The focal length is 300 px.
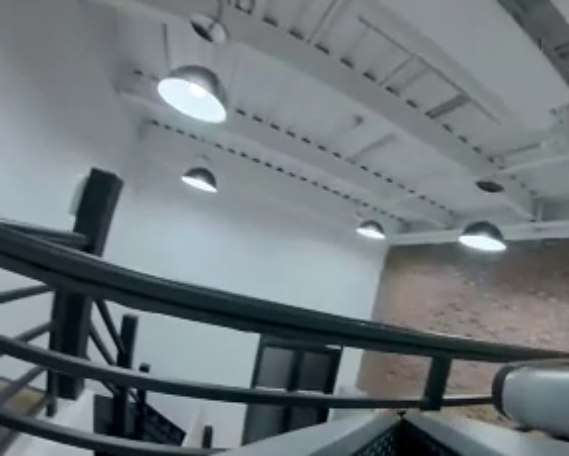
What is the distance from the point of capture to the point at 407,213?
5892 mm

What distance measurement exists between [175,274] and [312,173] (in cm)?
311.0

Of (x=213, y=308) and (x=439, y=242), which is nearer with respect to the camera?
(x=213, y=308)

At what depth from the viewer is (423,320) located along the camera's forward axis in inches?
190.72

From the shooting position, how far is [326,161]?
4569 mm

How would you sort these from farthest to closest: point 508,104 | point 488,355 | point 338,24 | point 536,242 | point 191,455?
point 536,242 → point 338,24 → point 508,104 → point 488,355 → point 191,455

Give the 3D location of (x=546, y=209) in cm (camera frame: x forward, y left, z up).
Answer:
(314.4, -359.5, 39.1)

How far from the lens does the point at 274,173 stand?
6.154 meters

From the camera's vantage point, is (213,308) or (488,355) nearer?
(213,308)

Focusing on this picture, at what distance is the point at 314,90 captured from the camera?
320.9 cm

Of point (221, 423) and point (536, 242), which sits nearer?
point (536, 242)

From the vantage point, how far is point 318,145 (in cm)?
451.5

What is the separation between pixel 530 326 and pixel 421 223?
347.6cm

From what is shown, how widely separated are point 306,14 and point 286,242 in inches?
171.97

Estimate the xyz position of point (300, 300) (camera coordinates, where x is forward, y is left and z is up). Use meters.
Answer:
(6.094, -0.285, -1.469)

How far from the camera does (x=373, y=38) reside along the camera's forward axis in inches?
86.49

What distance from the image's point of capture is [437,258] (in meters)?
5.072

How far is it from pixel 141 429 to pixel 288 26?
5.420 metres

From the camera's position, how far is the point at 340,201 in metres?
6.403

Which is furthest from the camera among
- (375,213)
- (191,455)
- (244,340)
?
(375,213)

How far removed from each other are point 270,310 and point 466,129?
304.5cm

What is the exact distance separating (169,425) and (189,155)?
15.138 feet

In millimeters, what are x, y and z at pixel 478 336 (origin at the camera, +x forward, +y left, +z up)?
(3542, -2777, -1591)
